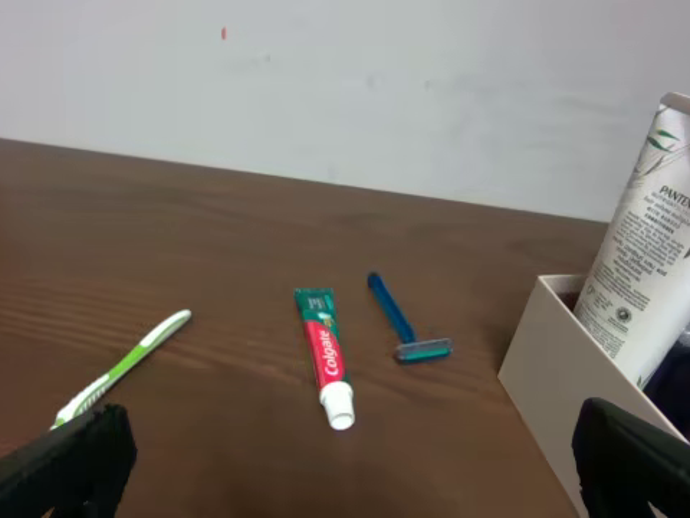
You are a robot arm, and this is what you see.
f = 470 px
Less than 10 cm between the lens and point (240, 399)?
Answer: no
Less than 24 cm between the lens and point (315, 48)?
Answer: no
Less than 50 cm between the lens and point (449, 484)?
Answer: yes
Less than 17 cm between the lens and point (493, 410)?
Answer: no
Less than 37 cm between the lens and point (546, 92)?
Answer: no
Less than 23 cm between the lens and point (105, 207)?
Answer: no
